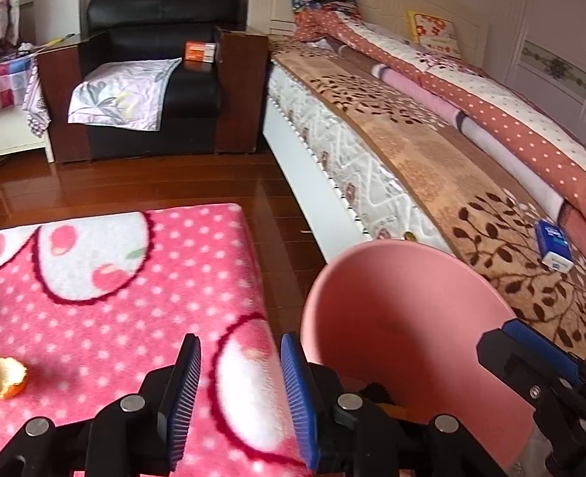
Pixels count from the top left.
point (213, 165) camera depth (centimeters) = 131.6
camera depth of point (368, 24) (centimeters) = 132.2
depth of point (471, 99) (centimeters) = 61.7
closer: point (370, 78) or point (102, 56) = point (370, 78)
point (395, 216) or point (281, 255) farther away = point (281, 255)
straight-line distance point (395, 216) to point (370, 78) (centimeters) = 60.5
